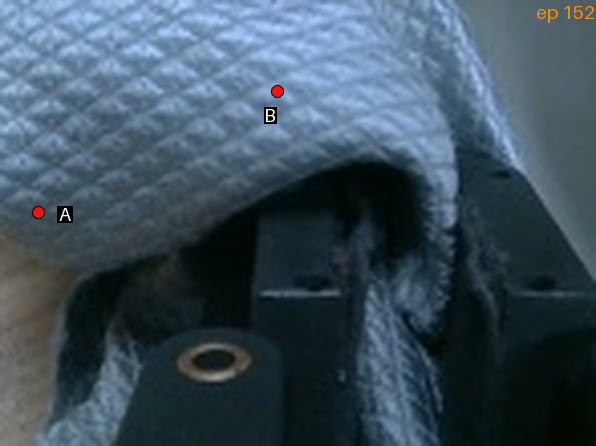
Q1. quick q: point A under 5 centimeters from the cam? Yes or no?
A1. No

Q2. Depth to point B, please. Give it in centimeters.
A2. 8.5

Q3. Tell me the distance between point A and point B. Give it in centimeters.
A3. 2.8

